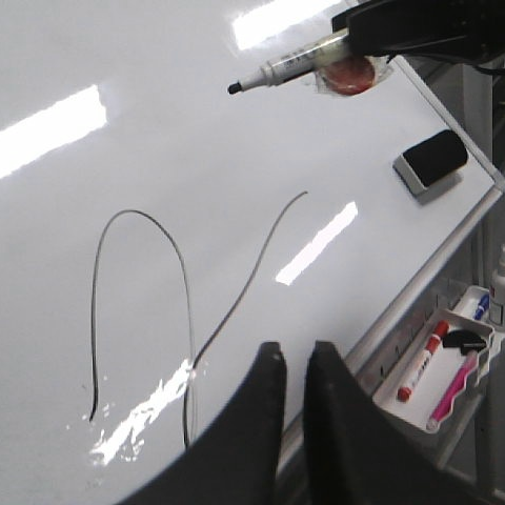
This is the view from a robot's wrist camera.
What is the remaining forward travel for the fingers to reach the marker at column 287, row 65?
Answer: ~7.6 inches.
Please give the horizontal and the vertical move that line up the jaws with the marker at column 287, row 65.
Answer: Left 0.1 inches and up 2.3 inches.
